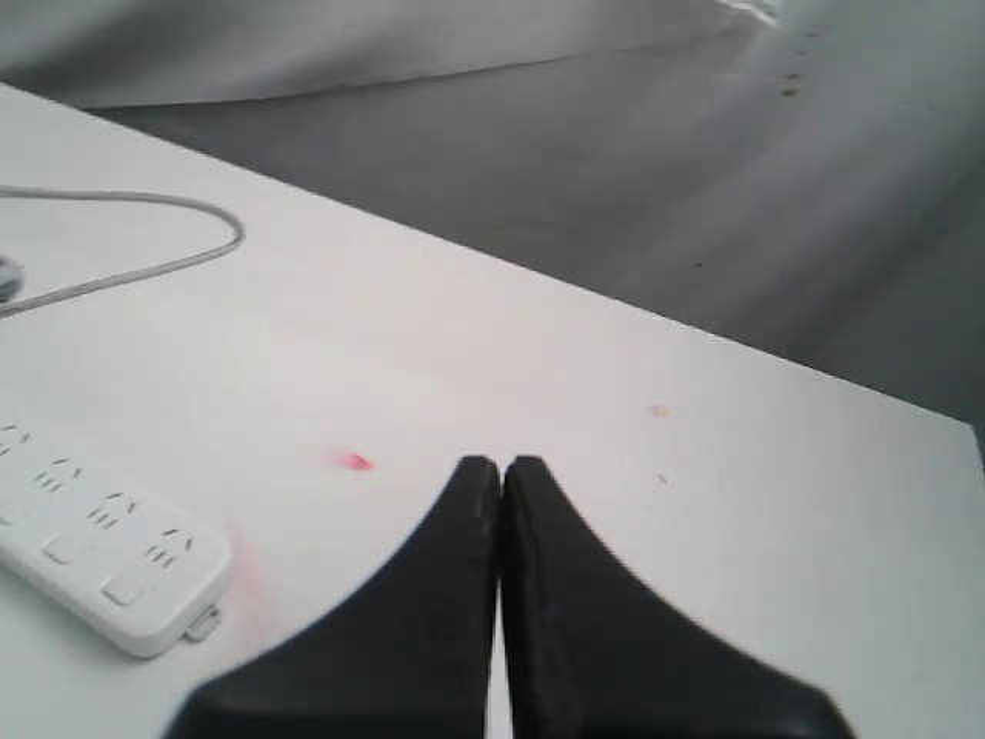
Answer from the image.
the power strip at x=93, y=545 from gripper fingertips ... 37.4 cm
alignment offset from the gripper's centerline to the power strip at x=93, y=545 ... 21.5 cm to the left, 17.6 cm down
